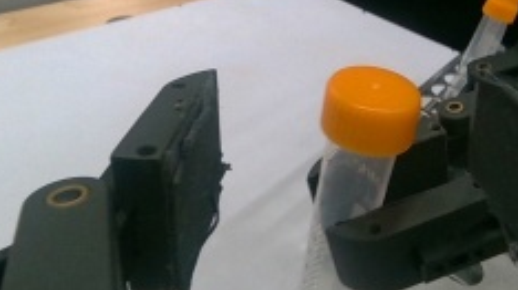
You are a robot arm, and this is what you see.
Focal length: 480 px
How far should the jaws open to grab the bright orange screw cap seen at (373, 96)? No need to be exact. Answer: About 0.02 meters across.
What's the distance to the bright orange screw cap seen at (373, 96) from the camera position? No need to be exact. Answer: 0.10 meters, roughly.
